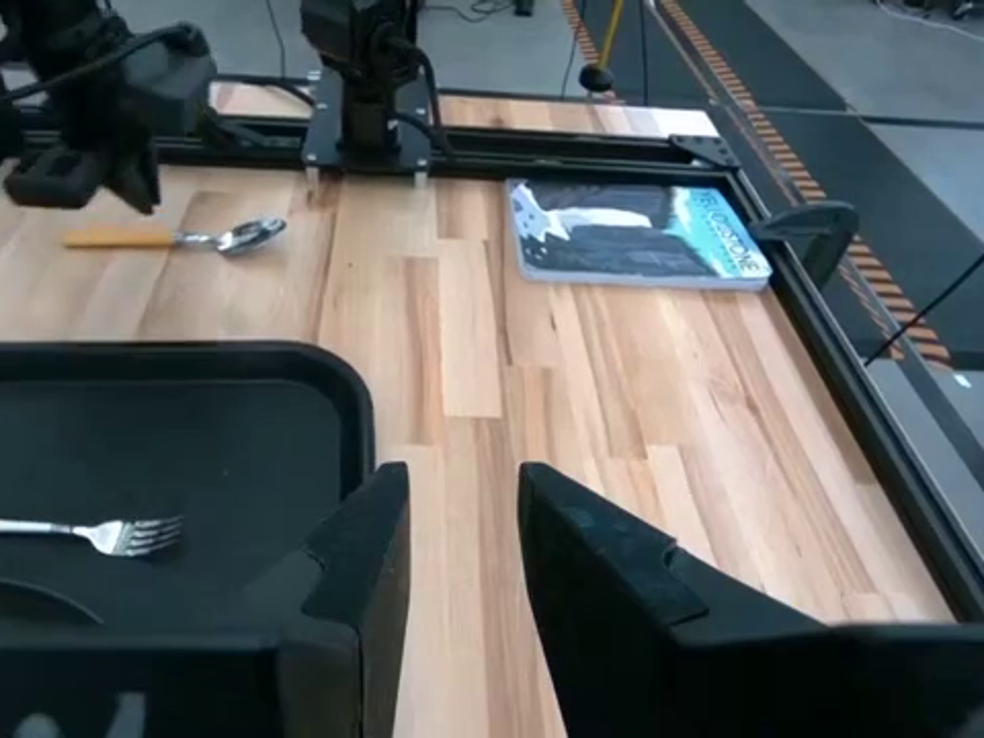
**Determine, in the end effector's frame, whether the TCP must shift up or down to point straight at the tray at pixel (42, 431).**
down

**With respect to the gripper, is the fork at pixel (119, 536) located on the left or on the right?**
left

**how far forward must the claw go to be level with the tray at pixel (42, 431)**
29.0 centimetres

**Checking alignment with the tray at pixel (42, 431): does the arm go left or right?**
left

